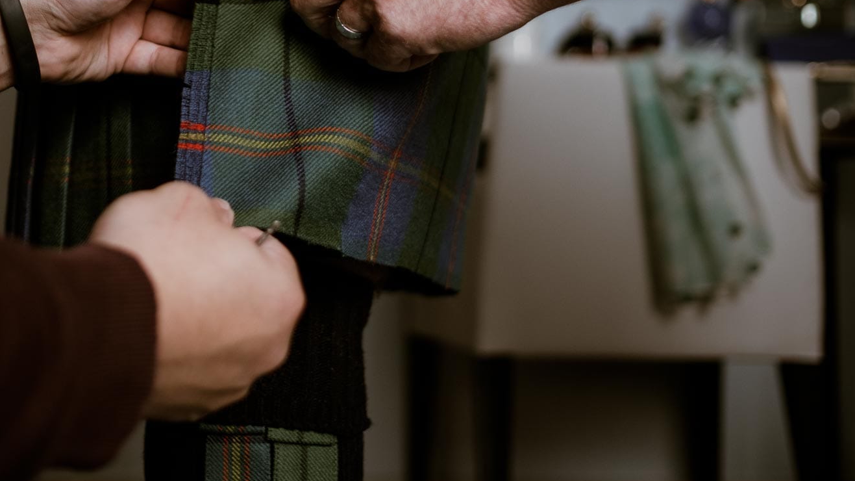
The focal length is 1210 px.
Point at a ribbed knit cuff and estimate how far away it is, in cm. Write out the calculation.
Position in the image: (105, 349)
Edges: (100, 464), (108, 248)
Apparent size = √((108 − 100)² + (464 − 248)²) = 216 px
Physical size ≈ 8.0 cm
Distance = focal length × physical size / apparent size = 1210 × 8.0 / 216 = 44.8 cm
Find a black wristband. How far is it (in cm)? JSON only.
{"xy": [13, 26], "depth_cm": 69.5}
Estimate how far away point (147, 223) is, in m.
0.496
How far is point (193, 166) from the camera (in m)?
0.610
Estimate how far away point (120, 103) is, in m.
0.726
